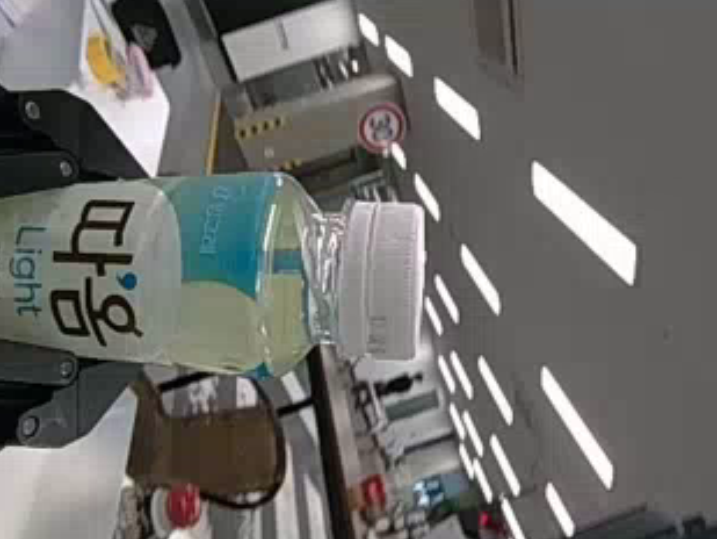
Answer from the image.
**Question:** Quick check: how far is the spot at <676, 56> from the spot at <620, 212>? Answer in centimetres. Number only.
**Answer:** 106.7

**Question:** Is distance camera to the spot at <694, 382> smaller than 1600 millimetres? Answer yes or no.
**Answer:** no

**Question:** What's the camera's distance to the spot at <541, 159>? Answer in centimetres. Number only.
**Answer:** 389.1

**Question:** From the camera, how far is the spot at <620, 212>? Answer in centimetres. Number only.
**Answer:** 309.9

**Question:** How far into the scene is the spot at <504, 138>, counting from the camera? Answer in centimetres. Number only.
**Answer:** 445.8

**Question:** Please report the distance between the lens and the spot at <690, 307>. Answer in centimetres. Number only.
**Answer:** 275.8

